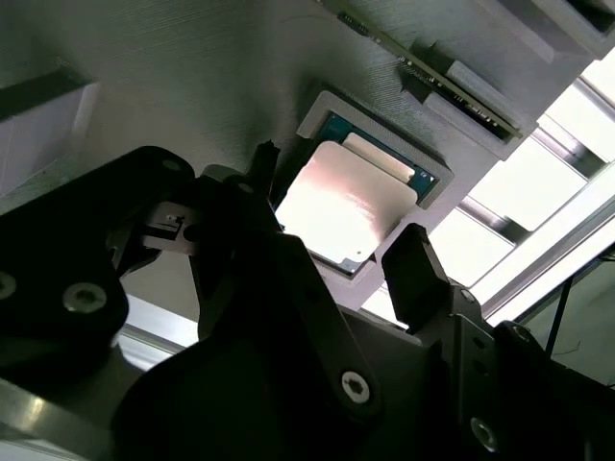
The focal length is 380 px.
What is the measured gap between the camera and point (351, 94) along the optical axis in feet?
0.44

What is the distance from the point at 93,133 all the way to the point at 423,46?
12.2 cm

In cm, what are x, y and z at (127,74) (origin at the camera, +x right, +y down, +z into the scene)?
(-6.2, -5.4, 13.0)

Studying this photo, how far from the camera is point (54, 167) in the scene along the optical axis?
0.15 meters

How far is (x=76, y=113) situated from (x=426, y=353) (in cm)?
13.9

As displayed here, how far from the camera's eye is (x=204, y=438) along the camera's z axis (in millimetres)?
55

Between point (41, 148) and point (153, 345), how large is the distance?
0.432ft

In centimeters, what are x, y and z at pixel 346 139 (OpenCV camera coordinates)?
(1.4, -3.1, 13.0)

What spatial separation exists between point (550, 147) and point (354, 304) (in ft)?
0.36

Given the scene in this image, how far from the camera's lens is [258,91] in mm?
133

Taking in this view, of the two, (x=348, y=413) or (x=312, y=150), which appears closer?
(x=348, y=413)

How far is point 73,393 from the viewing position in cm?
5.5

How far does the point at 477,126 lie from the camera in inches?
4.60

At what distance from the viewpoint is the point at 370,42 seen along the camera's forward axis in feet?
0.41

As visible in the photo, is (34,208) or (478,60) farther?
(478,60)

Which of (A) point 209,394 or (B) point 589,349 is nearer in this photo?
(A) point 209,394

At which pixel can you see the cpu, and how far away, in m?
(357, 208), 0.142 m

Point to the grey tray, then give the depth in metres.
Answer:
[184, 77], 0.130 metres

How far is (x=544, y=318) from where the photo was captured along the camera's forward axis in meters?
1.13
